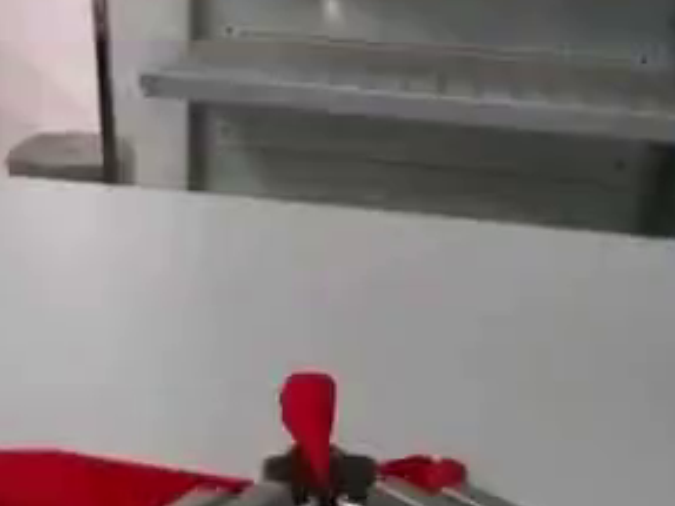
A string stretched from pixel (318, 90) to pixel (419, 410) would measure 3.1 ft.
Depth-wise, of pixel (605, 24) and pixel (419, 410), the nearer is pixel (419, 410).
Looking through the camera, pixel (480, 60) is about 4.9 ft away.
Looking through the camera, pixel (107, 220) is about 1.7 ft away.
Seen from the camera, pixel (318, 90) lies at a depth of 4.0 ft.
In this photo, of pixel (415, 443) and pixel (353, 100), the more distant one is pixel (353, 100).
